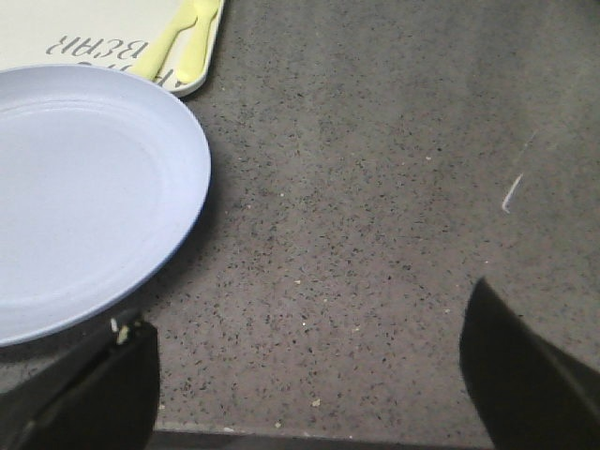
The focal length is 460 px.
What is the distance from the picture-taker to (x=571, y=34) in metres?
0.489

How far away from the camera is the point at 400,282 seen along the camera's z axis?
11.48 inches

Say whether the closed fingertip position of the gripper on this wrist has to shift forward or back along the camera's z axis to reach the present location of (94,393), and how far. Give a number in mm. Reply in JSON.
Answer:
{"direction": "back", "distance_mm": 30}

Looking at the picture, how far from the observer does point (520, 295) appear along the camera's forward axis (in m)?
0.291

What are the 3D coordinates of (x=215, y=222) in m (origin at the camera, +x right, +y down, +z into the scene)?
(-0.055, 0.006, 0.311)

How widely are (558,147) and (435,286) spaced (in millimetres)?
182

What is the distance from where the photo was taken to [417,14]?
493mm

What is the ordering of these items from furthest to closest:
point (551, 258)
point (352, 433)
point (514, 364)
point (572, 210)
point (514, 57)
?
point (514, 57) > point (572, 210) > point (551, 258) > point (352, 433) > point (514, 364)

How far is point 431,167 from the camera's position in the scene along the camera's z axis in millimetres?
355

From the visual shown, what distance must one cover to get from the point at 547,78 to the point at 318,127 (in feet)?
0.765

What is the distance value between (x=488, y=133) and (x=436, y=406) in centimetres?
23.2

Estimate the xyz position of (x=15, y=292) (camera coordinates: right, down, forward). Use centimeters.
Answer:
(-16.2, 4.5, 26.9)

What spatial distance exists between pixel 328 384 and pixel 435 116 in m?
0.246

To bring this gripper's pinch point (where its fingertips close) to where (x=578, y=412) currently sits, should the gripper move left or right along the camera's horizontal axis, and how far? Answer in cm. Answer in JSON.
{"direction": "right", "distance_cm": 3.9}

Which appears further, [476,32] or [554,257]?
[476,32]

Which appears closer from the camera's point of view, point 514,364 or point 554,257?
point 514,364

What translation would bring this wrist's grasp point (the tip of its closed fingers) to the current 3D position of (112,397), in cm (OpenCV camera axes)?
(-4.0, 0.5, -2.4)

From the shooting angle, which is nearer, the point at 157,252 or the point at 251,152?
the point at 157,252

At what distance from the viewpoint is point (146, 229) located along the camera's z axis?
0.297 meters

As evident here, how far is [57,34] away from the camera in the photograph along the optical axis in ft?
1.396

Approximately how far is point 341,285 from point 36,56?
33.3cm

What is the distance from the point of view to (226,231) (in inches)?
12.13

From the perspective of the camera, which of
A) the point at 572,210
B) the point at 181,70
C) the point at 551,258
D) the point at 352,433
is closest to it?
the point at 352,433

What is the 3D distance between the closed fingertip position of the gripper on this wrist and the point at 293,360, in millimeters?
149

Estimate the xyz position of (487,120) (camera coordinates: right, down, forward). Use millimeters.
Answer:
(161, -79, 393)

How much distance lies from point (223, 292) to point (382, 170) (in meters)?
0.153

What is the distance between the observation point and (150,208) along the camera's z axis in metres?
0.308
